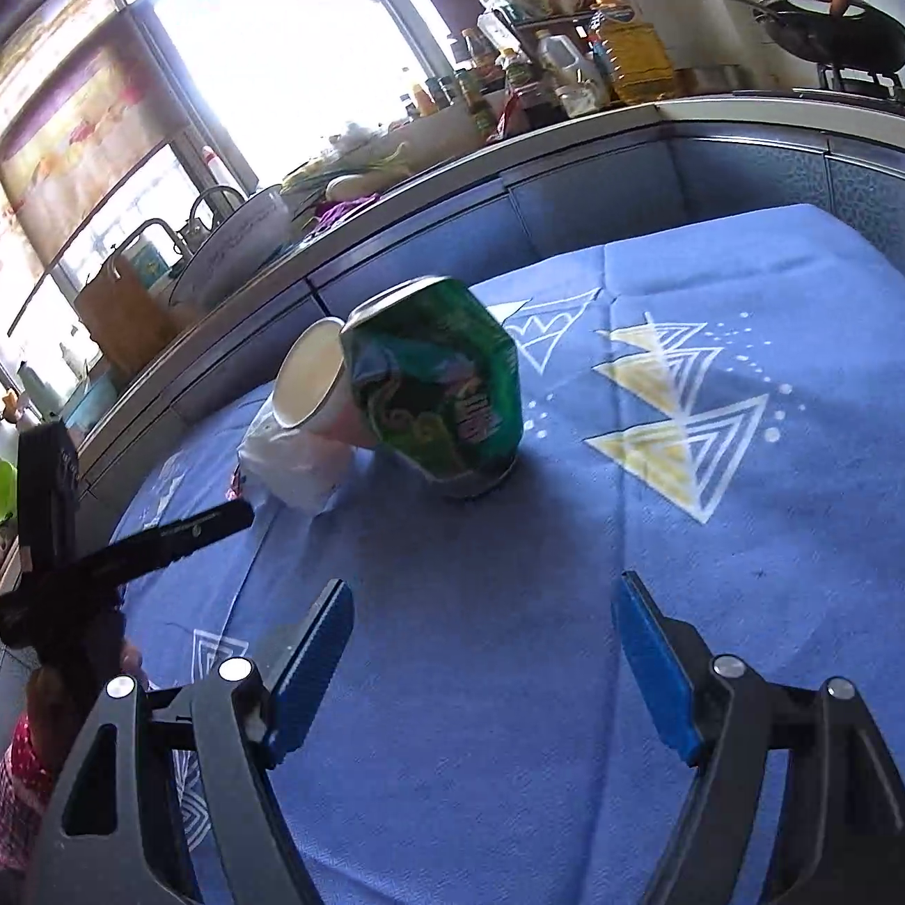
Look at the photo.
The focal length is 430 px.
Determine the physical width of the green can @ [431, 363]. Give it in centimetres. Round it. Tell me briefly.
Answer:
The green can @ [431, 363]: about 8cm.
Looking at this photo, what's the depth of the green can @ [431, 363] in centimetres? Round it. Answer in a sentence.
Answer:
Its depth is about 19cm.
